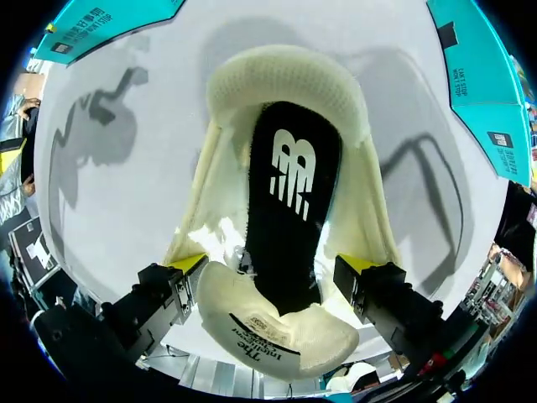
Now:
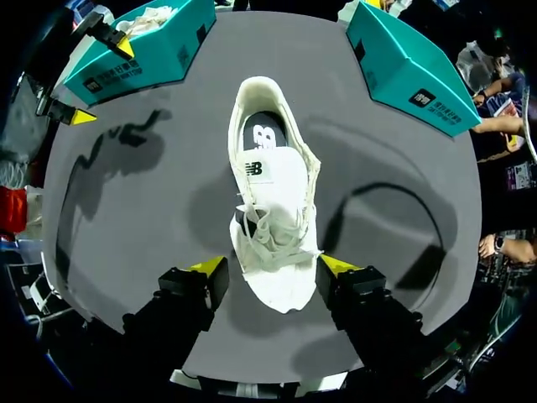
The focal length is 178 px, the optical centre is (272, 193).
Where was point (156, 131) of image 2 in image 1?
[127, 102]
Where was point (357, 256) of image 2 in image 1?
hidden
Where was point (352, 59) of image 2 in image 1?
[435, 39]
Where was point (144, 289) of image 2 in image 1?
hidden
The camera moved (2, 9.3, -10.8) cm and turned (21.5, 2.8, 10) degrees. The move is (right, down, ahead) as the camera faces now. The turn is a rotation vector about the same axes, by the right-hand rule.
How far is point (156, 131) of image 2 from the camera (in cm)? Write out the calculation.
Match in image 1: (127, 102)
Lens distortion: too large to triangulate
Estimated depth ≈ 26.2 cm
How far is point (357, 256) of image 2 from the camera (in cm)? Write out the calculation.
Match in image 1: hidden, so can't triangulate
Estimated depth ≈ 25.6 cm
